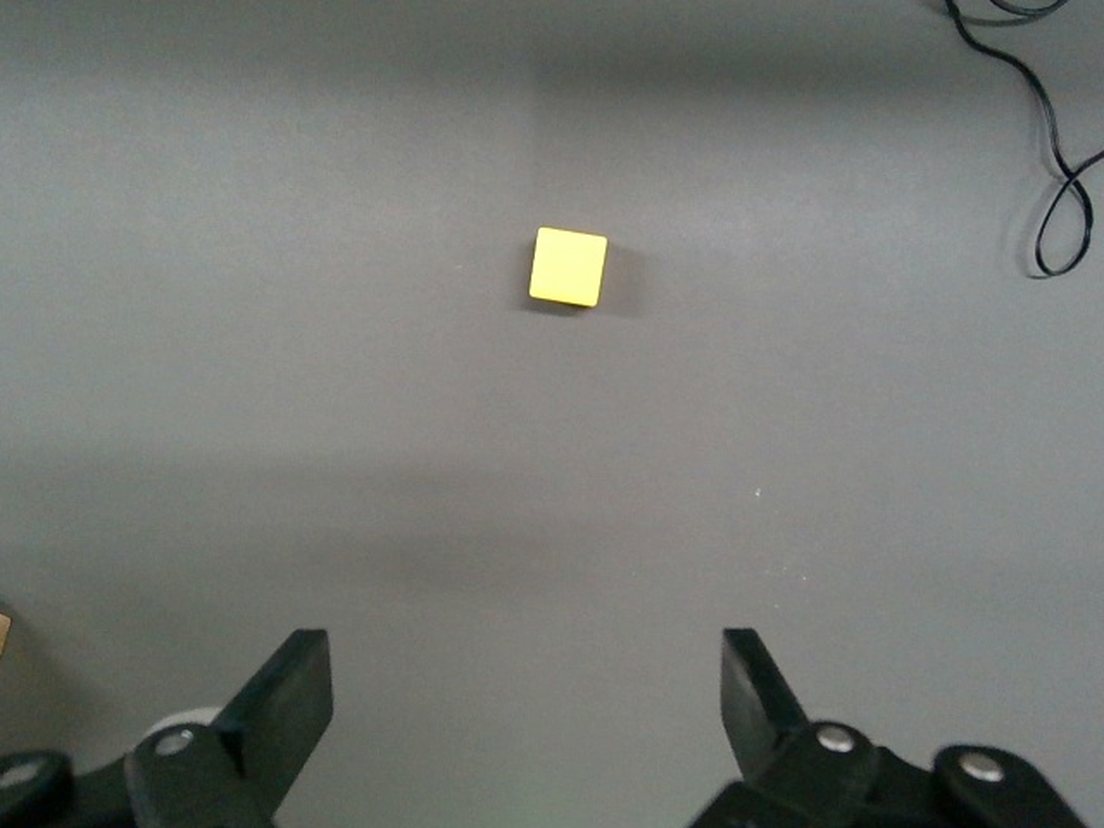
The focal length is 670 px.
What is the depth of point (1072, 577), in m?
0.551
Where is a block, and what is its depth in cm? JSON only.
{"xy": [566, 266], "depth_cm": 48.2}
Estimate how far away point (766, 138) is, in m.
0.503
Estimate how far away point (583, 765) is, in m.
0.616
